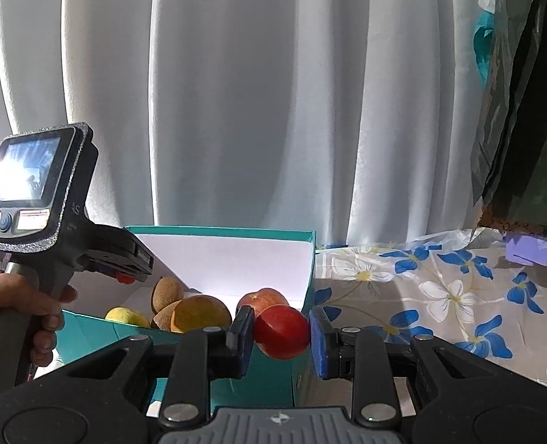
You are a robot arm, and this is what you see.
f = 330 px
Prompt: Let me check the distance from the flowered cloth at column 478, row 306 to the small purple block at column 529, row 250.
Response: It comes to 4.5 inches.

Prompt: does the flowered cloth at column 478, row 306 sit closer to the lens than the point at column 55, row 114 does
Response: Yep

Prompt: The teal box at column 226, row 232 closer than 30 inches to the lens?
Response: Yep

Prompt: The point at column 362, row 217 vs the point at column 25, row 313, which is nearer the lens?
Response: It's the point at column 25, row 313.

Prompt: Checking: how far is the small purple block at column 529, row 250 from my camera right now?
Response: It's about 14.8 inches away.

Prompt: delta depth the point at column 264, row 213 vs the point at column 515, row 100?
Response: 12.4 inches.

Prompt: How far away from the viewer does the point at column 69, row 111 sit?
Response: Depth: 17.9 inches.

